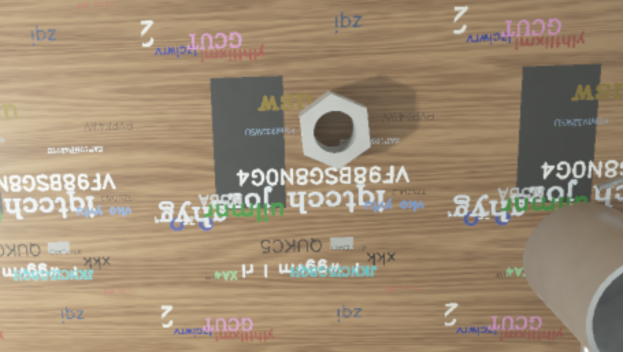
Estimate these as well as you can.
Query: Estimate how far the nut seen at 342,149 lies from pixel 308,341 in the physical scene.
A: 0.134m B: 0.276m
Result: A
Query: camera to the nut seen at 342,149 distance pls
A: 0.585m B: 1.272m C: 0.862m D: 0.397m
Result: D
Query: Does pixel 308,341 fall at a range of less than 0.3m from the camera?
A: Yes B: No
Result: B
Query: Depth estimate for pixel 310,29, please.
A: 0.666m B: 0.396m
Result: B
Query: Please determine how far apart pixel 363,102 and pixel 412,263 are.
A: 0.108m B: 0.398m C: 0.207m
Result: A
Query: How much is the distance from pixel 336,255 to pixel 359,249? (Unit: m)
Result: 0.015m.
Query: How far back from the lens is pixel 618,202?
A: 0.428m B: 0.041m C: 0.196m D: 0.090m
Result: A
